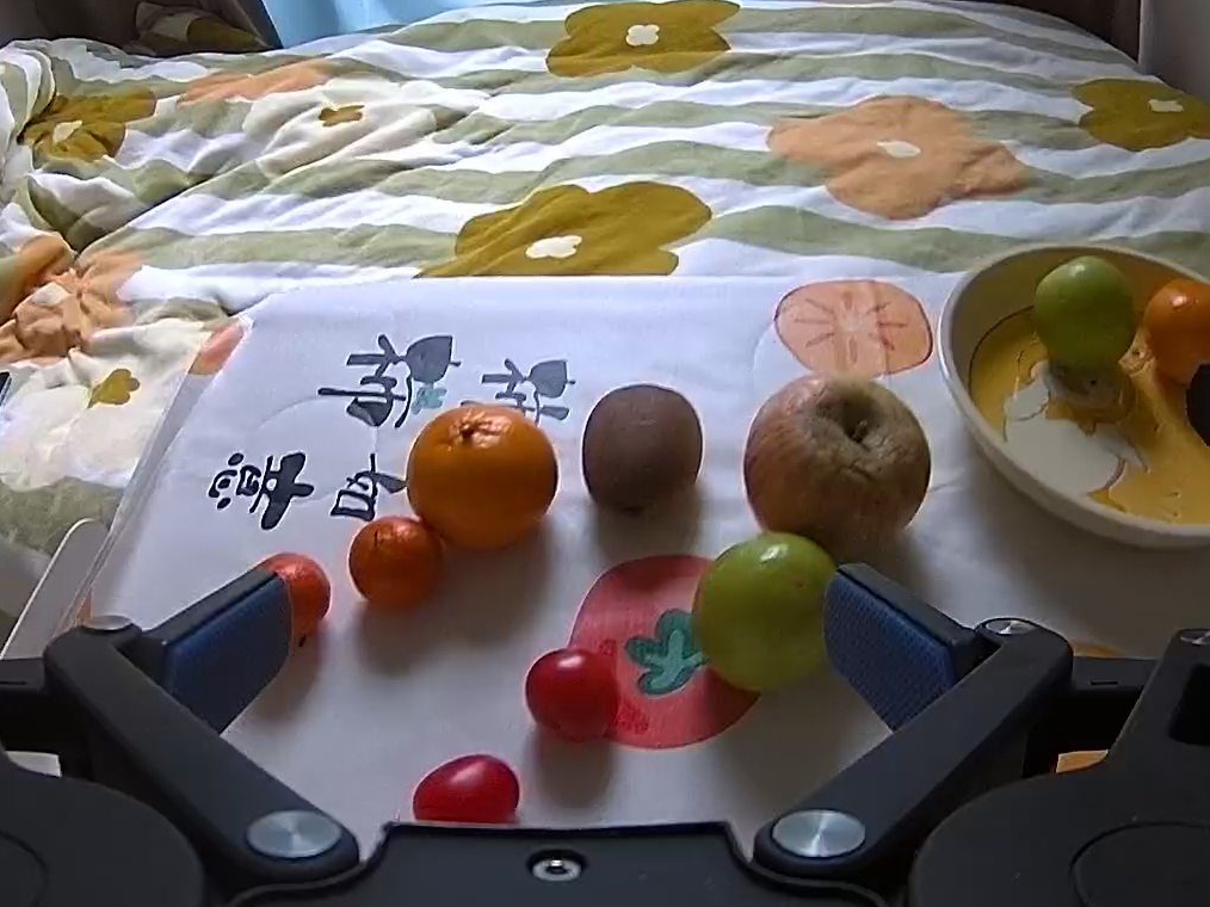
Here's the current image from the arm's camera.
The camera is separated from the brownish apple at [833, 451] by 29 cm.
The real width of the small red oval tomato at [574, 683] is roughly 3 cm.
The small red oval tomato at [574, 683] sits 28 cm from the camera.
